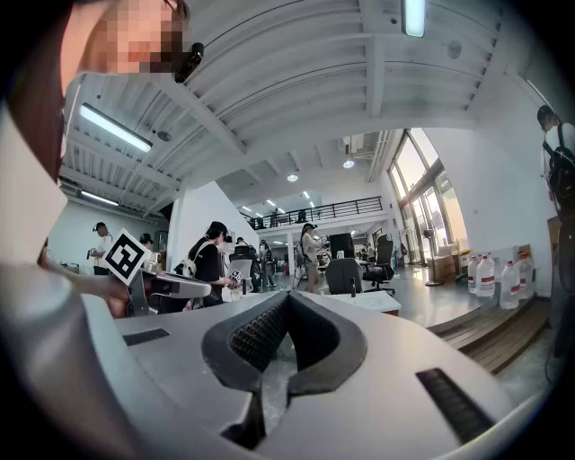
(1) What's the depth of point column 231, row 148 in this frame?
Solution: Around 1777 millimeters
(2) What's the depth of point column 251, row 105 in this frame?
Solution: Around 1318 millimeters
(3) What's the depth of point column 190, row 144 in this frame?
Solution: Around 1719 millimeters
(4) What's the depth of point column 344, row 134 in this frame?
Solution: Around 1523 millimeters
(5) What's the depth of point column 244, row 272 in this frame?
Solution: Around 2257 millimeters
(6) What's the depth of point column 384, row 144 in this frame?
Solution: Around 4158 millimeters
